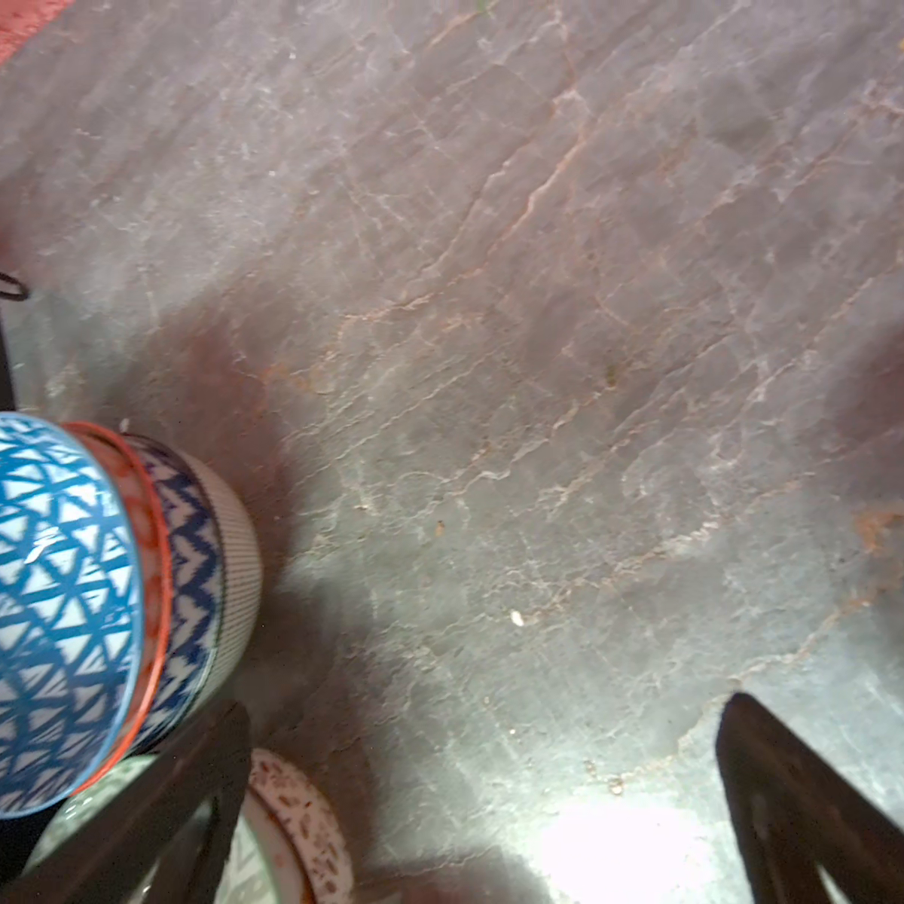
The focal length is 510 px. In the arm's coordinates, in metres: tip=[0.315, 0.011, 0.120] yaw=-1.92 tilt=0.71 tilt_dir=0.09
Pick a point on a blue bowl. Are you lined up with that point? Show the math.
Blue bowl: at (6, 610)
Going straight down, the gripper lands at: (568, 624)
Error right in the image ~ -0.209 m
Error up in the image ~ 0.005 m
Image right, in the arm's axes = (cos(yaw), sin(yaw)) = (cos(-1.92), sin(-1.92)) = (-0.342, -0.940)
Image up, in the arm's axes = (-sin(yaw), cos(yaw)) = (0.940, -0.342)
Move = error right * image right + error up * image up = -0.209 * (-0.342, -0.940) + 0.005 * (0.940, -0.342) = (0.076, 0.195) m
New position = tip + move = (0.315, 0.011) + (0.076, 0.195) = (0.391, 0.206) m
Length of the move = sqrt(0.076**2 + 0.195**2) = 0.209 m
Lined up (within 0.02 m)? 0.209 >= 0.02, so no
